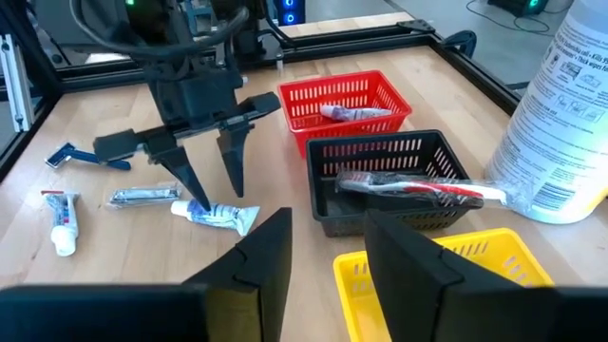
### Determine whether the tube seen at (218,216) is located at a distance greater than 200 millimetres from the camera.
yes

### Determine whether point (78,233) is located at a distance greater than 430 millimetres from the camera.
no

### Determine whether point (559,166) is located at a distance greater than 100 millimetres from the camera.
yes

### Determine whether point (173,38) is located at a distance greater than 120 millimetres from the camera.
yes

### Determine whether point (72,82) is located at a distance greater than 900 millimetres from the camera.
no

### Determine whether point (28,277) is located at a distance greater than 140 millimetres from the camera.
yes

